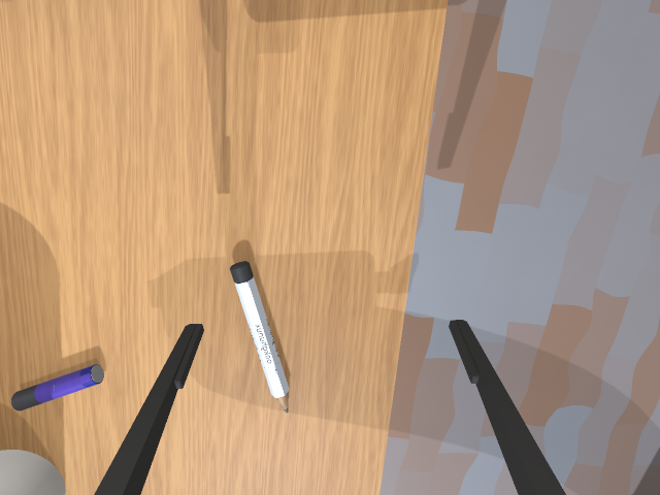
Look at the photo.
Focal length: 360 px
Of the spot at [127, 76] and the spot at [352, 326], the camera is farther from the spot at [352, 326].
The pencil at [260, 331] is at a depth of 0.189m.
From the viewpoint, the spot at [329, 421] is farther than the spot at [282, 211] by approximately 0.029m.
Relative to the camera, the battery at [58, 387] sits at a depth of 0.186m.
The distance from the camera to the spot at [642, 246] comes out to 0.210m.
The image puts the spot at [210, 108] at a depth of 0.173m.
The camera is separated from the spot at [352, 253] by 0.194m.
